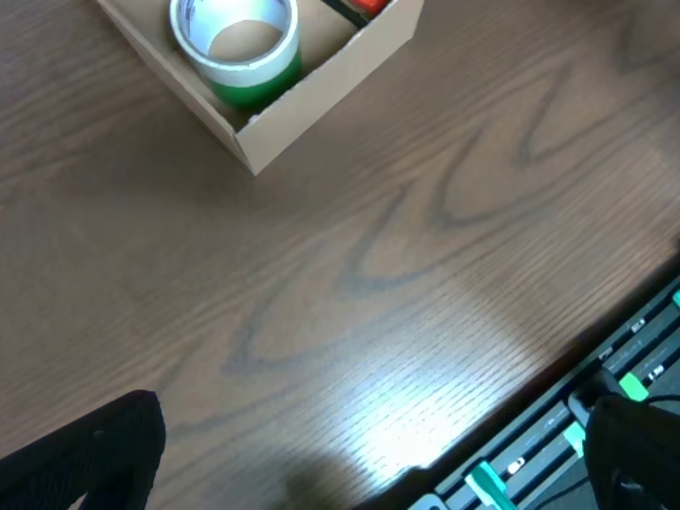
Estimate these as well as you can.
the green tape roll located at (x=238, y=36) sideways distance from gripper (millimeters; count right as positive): -116
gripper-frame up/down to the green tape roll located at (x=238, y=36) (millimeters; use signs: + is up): +69
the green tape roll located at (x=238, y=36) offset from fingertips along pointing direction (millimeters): 373
